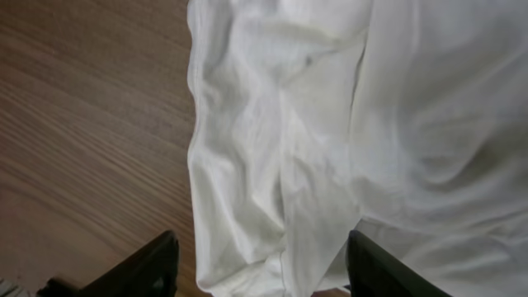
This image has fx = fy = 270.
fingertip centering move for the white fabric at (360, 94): right 54 millimetres, up 34 millimetres
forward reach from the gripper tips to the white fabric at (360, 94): 75 millimetres
